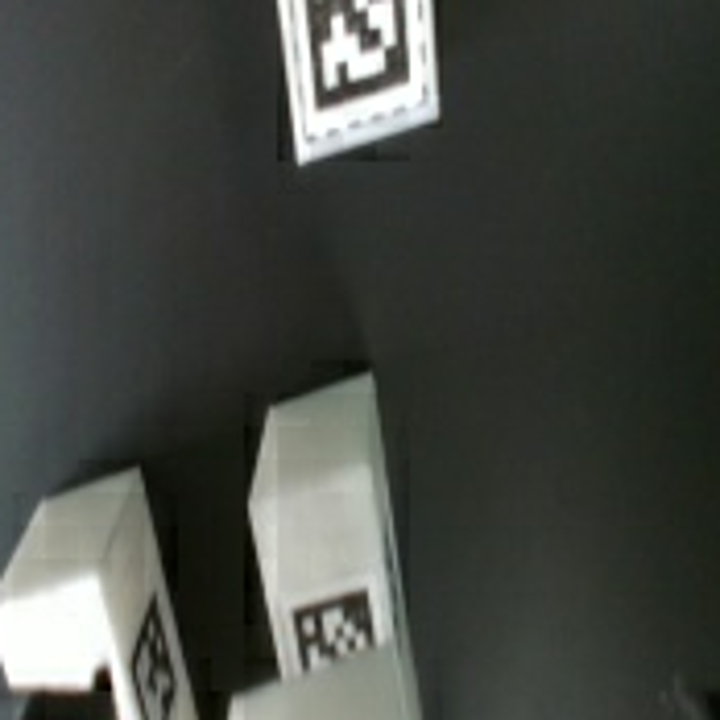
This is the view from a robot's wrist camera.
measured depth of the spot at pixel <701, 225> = 17.8 centimetres.
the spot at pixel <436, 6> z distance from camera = 16.3 centimetres.
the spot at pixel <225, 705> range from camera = 20.5 centimetres.
